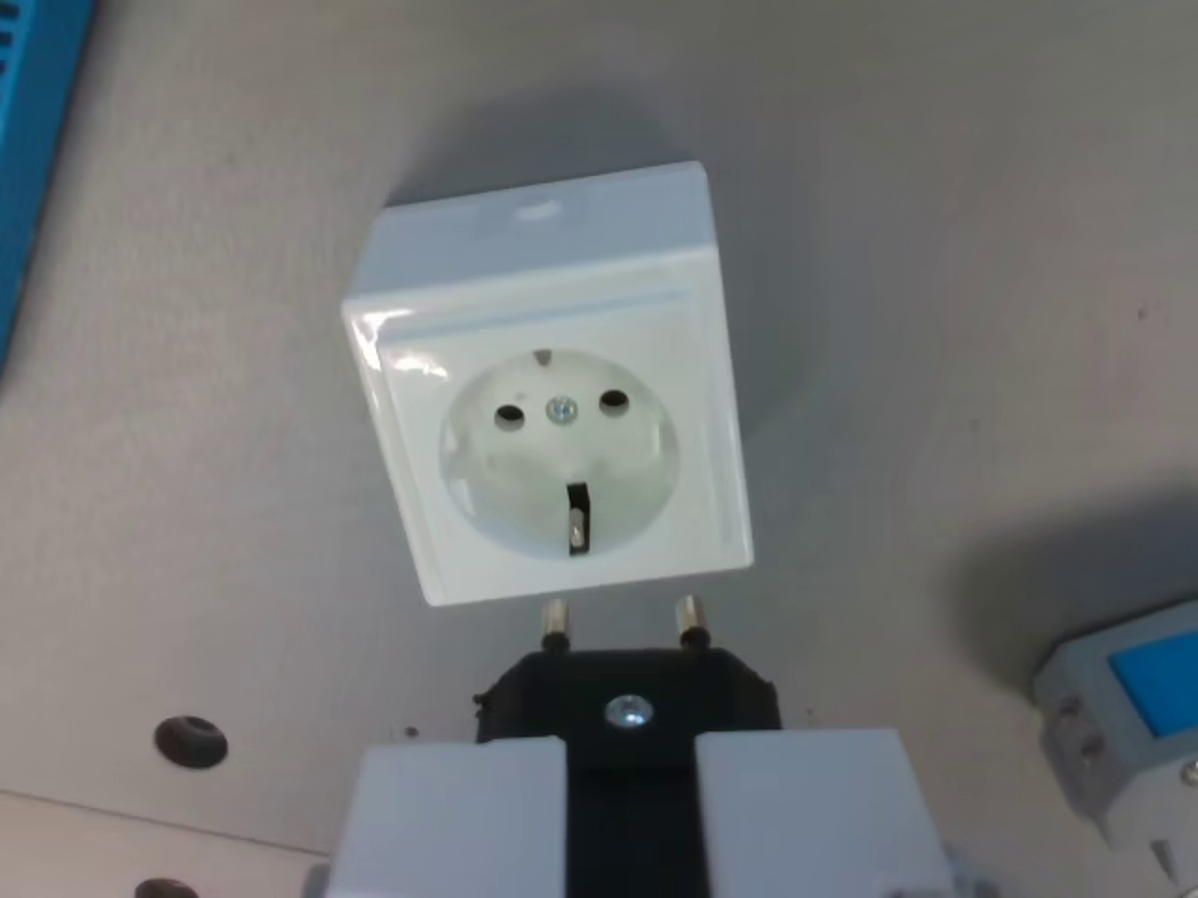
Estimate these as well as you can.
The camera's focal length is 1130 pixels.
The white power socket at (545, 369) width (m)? 0.058
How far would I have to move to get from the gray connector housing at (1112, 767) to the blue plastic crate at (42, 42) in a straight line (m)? 0.243
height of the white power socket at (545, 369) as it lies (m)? 0.052
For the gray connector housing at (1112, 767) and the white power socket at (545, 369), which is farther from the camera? gray connector housing
